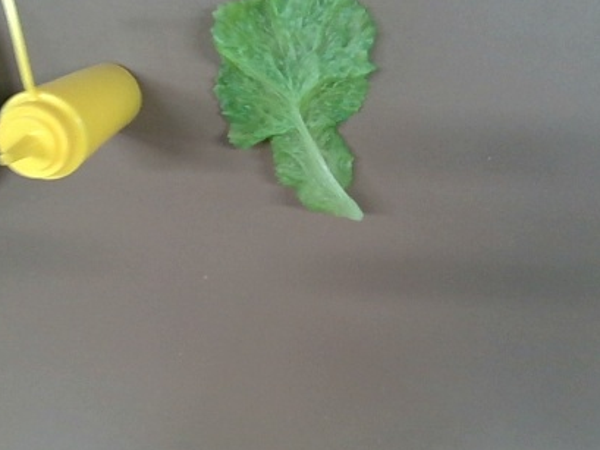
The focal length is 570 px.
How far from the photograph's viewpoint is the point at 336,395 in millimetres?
524

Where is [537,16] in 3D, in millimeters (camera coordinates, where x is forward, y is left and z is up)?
(415, -161, 141)

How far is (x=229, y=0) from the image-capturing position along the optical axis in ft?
1.324

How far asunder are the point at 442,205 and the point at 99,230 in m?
0.278

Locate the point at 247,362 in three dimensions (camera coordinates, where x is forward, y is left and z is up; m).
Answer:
(0.509, 0.049, -0.126)

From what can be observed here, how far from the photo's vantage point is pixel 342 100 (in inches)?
16.82

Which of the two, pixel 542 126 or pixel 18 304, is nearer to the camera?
pixel 542 126

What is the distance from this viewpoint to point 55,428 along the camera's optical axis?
531 millimetres

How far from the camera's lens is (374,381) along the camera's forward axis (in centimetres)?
51.9

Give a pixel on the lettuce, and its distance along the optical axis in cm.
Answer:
(298,84), 40.3 cm

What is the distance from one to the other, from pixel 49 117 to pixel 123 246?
201 millimetres

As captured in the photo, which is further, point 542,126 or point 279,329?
point 279,329

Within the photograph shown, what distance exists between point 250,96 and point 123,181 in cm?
12.1

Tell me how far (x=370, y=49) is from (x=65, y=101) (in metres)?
0.221

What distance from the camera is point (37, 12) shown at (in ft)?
1.308

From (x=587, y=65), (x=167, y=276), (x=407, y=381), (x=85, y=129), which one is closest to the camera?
(x=85, y=129)

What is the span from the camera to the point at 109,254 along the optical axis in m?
0.467

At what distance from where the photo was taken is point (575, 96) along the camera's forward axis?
1.426ft
